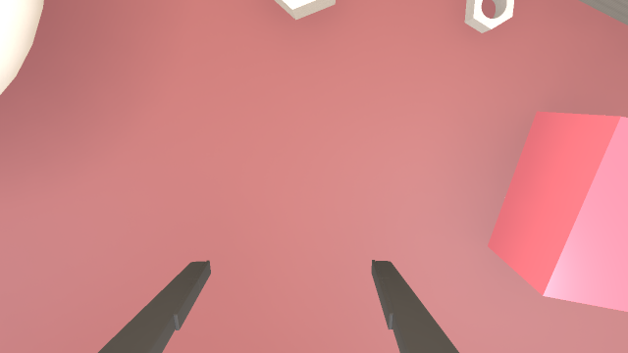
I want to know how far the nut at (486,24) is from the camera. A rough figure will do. Around 10 cm.
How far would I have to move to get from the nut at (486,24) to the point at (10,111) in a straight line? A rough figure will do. The distance is about 18 cm.
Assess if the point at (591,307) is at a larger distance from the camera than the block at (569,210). Yes
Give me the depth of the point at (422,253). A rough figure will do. Roughly 13 cm.
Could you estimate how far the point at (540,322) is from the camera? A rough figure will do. Depth: 14 cm.
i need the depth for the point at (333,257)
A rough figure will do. Its depth is about 13 cm.
